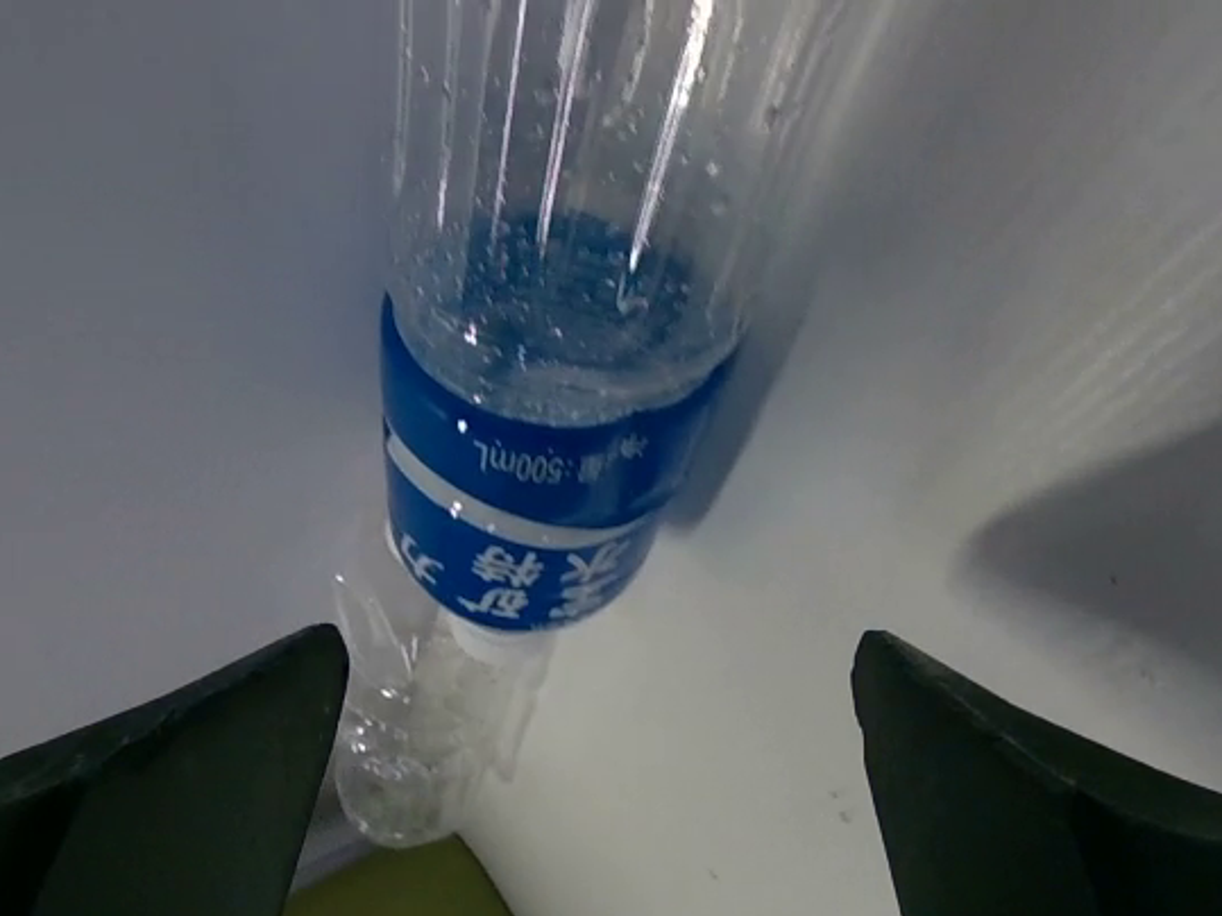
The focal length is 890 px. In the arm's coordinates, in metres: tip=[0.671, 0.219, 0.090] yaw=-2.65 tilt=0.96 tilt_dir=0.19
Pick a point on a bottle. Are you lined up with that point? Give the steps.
Bottle: pixel (597, 153)
Spot straight below the gripper: (809, 546)
Error right in the image: about -0.047 m
Error up in the image: about 0.066 m
Image right, in the arm's axes = (cos(yaw), sin(yaw)) = (cos(-2.65), sin(-2.65)) = (-0.882, -0.472)
Image up, in the arm's axes = (-sin(yaw), cos(yaw)) = (0.472, -0.882)
Move = error right * image right + error up * image up = -0.047 * (-0.882, -0.472) + 0.066 * (0.472, -0.882) = (0.073, -0.036) m
Target = tip + move = (0.671, 0.219) + (0.073, -0.036) = (0.744, 0.183) m
Distance to move = sqrt(0.073^2 + (-0.036)^2) = 0.081 m
Lined up (within 0.02 m)? 0.081 >= 0.02, so no
